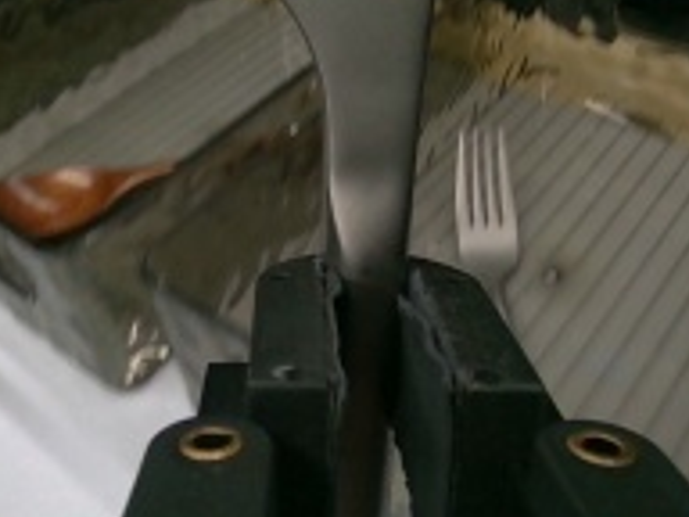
Give me the range from the camera to the fork at x=486, y=213.
=> Roughly 0.323 m
Work out whether pixel x=120, y=360 or the flat metal utensil handle at x=357, y=48 is the more distant one.
=> Pixel x=120, y=360
Is the separation between pixel x=687, y=339 and the camera under 0.2 m? Return a boolean.
=> False
In this photo, does pixel x=504, y=281 lie less than 0.1 m from the point the shot was taken from? Return a boolean.
=> False
Need depth of pixel x=575, y=436 from the camera.
=> Roughly 0.071 m
Let me check the distance from the flat metal utensil handle at x=357, y=48 to the fork at x=486, y=213.
=> Roughly 0.242 m
camera to pixel x=1, y=429 longer than camera to pixel x=511, y=461? Return a boolean.
=> True
